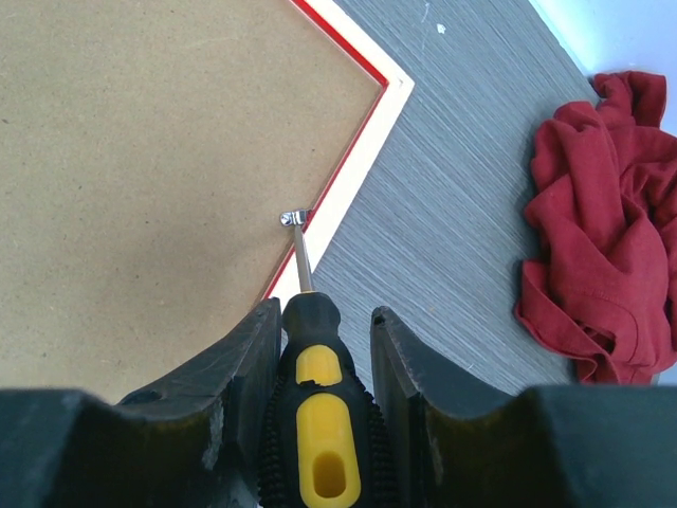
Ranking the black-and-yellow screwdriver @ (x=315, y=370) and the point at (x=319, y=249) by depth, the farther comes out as the point at (x=319, y=249).
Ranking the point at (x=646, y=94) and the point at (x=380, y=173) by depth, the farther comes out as the point at (x=646, y=94).
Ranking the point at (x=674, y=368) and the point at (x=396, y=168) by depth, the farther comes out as the point at (x=674, y=368).
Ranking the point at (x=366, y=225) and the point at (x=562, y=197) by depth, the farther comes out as the point at (x=562, y=197).
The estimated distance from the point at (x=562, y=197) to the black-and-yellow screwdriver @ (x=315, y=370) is 30.6 centimeters.
